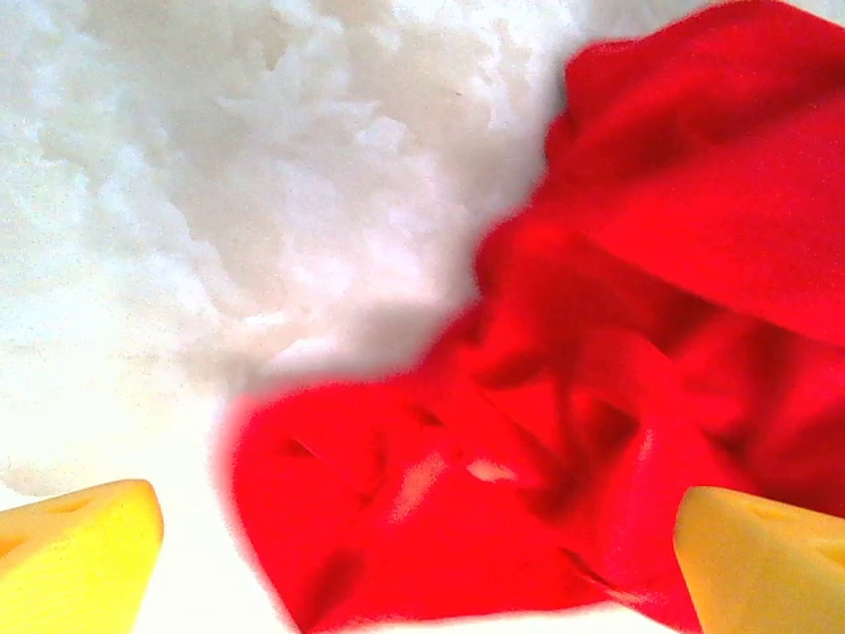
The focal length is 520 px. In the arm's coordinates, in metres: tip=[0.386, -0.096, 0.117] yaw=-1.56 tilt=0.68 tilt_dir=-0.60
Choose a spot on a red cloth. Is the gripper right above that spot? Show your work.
Red cloth: pixel (647, 350)
Where the gripper would land: (300, 440)
Gap right in the picture ≈ 0.101 m
Gap up in the picture ≈ 0.032 m
Picture right, in the arm's axes = (cos(yaw), sin(yaw)) = (cos(-1.56), sin(-1.56)) = (0.011, -1.000)
Picture up, in the arm's axes = (-sin(yaw), cos(yaw)) = (1.000, 0.011)
Move = gap right × picture right + gap up × picture up = 0.101 × (0.011, -1.000) + 0.032 × (1.000, 0.011) = (0.033, -0.101) m
Goal = tip + move = (0.386, -0.096) + (0.033, -0.101) = (0.419, -0.197) m
Length of the move = √(0.033² + (-0.101)²) = 0.106 m
Lined up (within 0.02 m)? 0.106 ≥ 0.02, so no
